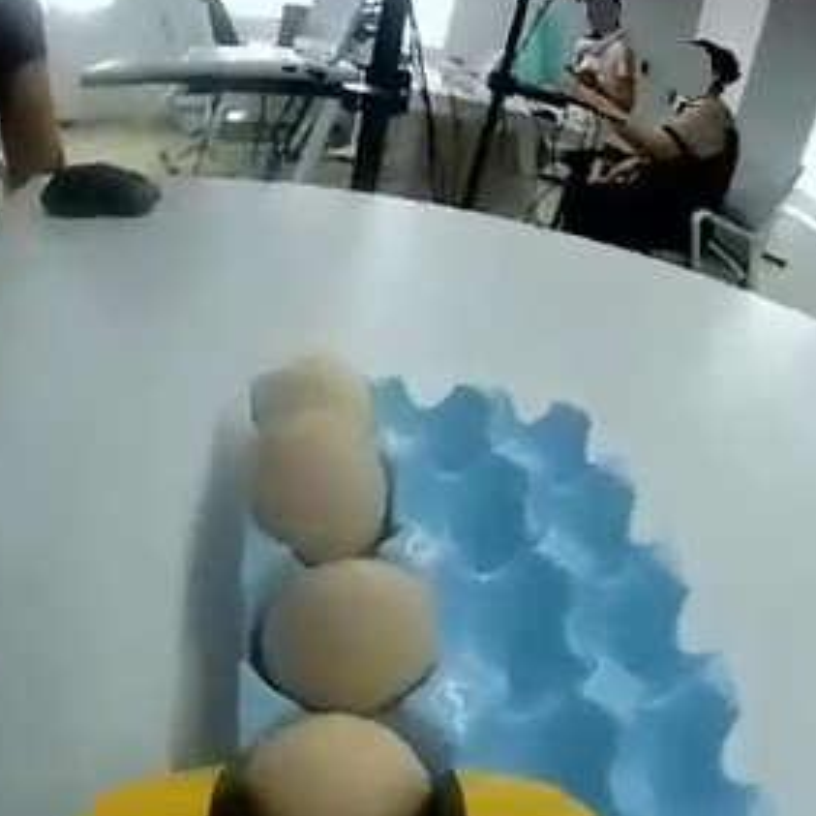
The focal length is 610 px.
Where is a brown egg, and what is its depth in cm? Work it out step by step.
Position in the image: (317, 480)
Endpoints: (251, 486), (384, 486)
Size in pixels = 384 - 251 = 133 px
True size ≈ 3.8 cm
Distance = focal length · true size / size in pixels = 610 · 3.8 / 133 = 17.4 cm
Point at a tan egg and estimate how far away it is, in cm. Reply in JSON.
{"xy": [338, 788], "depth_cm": 10.3}
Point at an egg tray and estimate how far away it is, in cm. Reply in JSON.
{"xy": [564, 683], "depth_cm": 15.3}
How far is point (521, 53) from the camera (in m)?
1.352
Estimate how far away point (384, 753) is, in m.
0.112
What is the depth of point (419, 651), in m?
0.133
